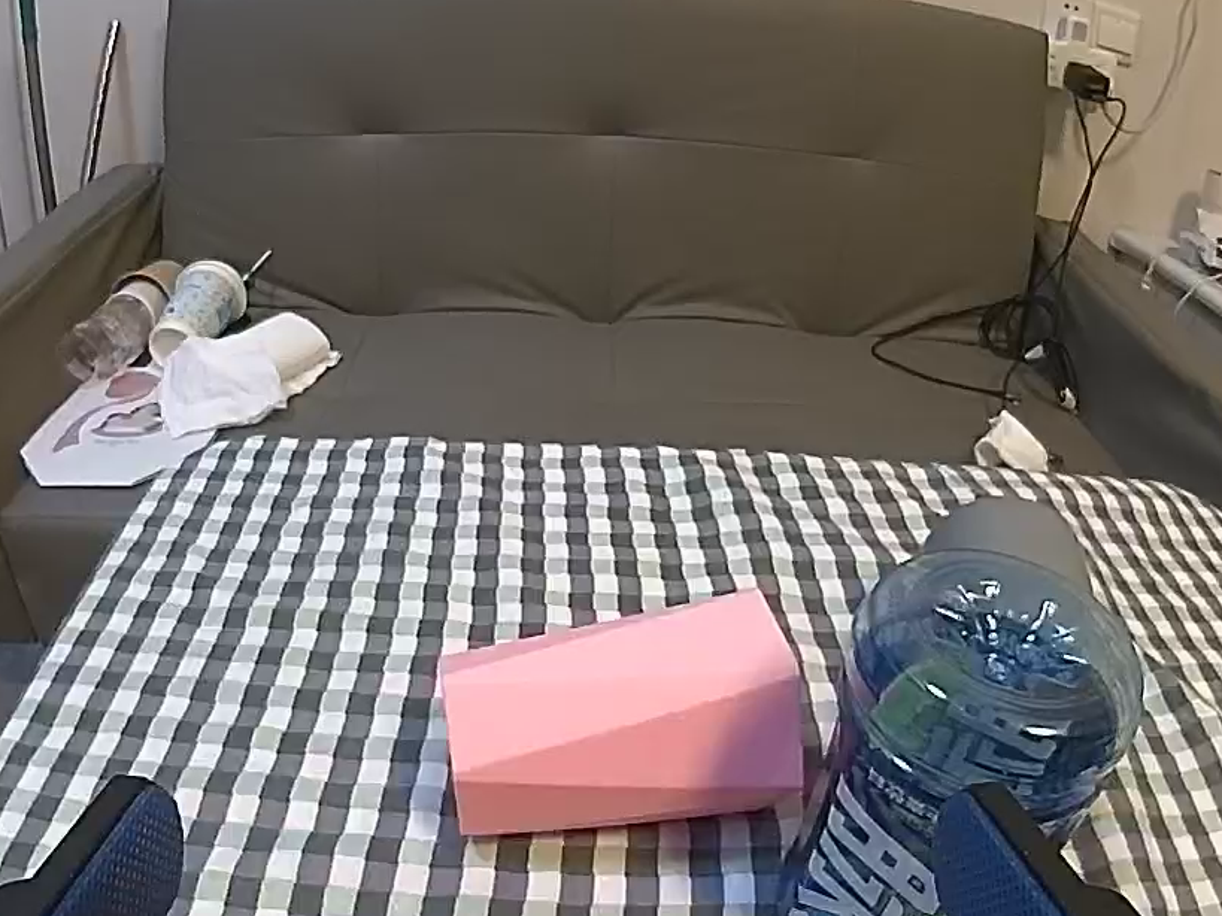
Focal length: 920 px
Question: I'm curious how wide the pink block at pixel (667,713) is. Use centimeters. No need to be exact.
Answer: I'd put it at 6 cm.

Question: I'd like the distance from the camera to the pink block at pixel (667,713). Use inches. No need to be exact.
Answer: The pink block at pixel (667,713) sits about 9 in away.

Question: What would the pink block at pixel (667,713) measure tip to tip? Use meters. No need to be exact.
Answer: Approximately 0.09 m.

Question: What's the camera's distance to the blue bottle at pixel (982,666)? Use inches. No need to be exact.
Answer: I'd estimate 7 in.

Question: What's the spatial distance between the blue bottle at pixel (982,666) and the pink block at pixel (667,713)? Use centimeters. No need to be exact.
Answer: Close to 9 cm.

